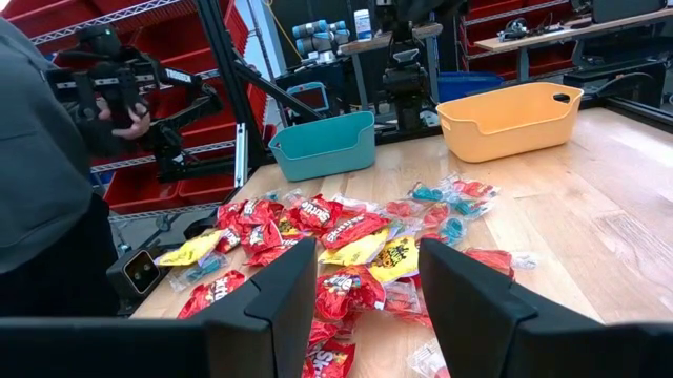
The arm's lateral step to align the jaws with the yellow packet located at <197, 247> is 200 mm to the left.
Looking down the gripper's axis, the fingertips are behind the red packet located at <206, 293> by 216 mm.
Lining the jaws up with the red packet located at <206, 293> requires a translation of 155 mm to the left and 182 mm down.
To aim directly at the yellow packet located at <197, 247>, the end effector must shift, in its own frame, down.
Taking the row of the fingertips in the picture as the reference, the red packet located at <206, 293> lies below it.
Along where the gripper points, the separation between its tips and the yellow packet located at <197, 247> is 308 mm.
